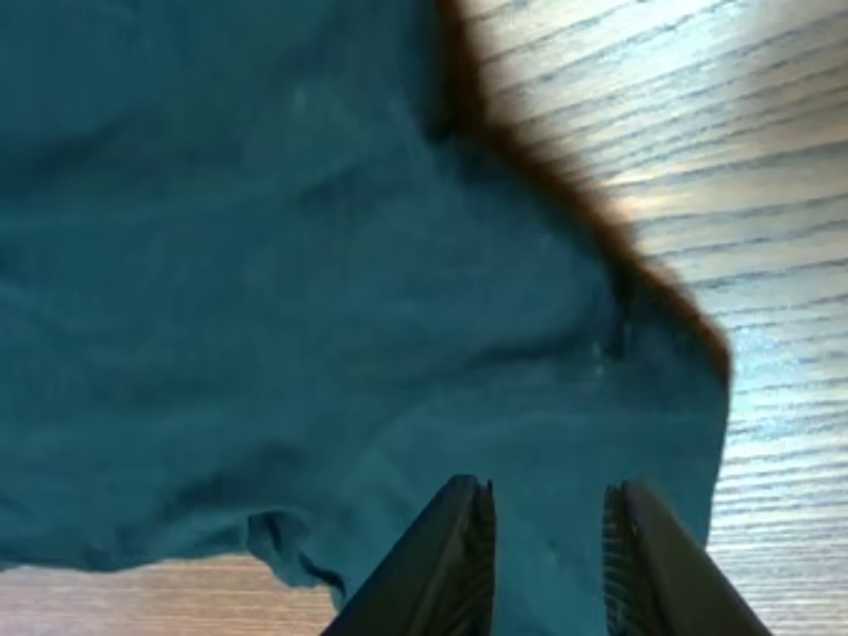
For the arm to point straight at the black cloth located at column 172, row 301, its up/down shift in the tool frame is 0.06 m down.
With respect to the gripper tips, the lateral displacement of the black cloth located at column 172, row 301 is 0.12 m to the left.
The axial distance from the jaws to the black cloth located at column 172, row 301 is 0.15 m.
